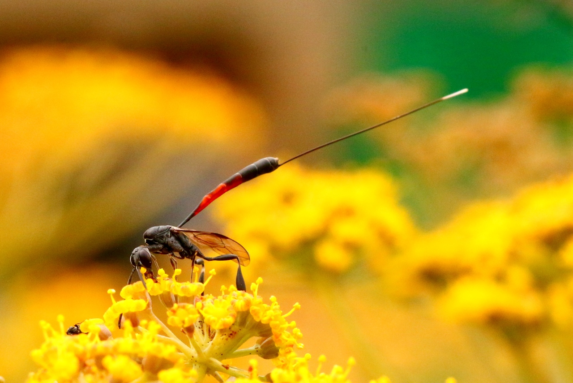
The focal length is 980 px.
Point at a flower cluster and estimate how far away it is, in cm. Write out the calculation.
Pixel: (319, 217)
Opposite edges: (216, 212), (412, 222)
Apparent size = √((412 - 216)² + (222 - 212)²) = 196 px
Real size ≈ 2.3 cm
Distance from the camera = focal length × real size / apparent size = 980 × 2.3 / 196 = 11.5 cm
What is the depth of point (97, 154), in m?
0.158
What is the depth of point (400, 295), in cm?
11.8
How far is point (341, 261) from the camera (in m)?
0.109
